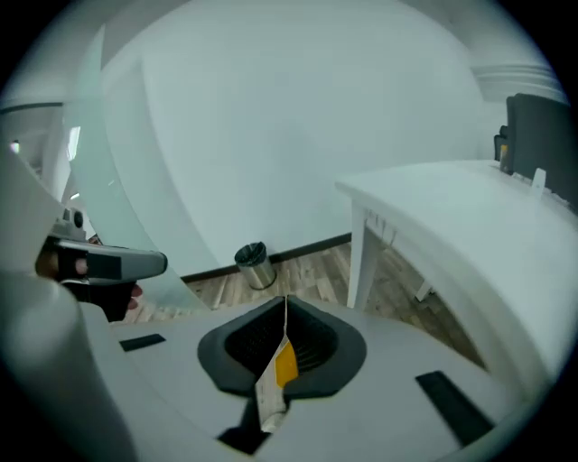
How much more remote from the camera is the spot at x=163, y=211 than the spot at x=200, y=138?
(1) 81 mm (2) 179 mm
2

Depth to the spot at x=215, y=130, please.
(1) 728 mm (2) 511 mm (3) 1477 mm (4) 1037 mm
1

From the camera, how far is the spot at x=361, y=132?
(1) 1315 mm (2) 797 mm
2

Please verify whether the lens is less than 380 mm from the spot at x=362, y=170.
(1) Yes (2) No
2

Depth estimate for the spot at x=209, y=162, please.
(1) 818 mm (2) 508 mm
1

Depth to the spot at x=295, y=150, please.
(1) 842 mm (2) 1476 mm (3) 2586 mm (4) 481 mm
1

